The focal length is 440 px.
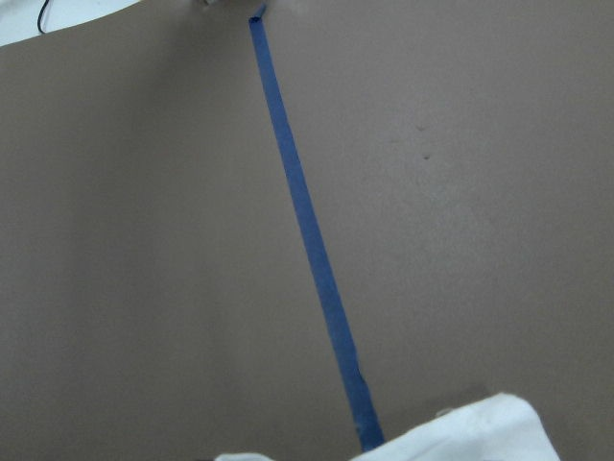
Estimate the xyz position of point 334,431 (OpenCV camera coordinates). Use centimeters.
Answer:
(1.1, 8.5, 18.7)

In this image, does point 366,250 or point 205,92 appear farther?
point 205,92

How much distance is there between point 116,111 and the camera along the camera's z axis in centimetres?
30.3

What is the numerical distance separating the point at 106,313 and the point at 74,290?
0.03 m

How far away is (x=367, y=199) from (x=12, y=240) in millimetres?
208

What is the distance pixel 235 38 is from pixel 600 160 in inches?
9.74

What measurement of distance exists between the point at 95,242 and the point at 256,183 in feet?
0.32

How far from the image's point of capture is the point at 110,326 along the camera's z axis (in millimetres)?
225

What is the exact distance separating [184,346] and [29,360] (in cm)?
8.1

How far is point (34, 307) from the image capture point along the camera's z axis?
0.24 metres

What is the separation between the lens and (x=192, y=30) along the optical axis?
0.34m

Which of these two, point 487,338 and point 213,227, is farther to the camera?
point 213,227

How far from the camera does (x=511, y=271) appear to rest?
0.21 meters

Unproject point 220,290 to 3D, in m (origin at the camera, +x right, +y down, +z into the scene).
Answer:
(-0.045, 0.031, 0.227)

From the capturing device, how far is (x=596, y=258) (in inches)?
8.16

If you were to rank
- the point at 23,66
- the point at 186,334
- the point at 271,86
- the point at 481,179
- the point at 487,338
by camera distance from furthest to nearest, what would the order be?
the point at 23,66 > the point at 271,86 > the point at 481,179 > the point at 186,334 > the point at 487,338

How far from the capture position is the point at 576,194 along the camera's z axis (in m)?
0.23

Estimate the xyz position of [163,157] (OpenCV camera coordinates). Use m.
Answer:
(-0.090, -0.044, 0.276)

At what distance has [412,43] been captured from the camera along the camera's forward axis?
0.30 meters

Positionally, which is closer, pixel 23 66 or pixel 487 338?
pixel 487 338

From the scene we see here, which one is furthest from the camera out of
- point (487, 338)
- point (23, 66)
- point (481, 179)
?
point (23, 66)

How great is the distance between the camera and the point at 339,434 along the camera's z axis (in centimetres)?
18.6
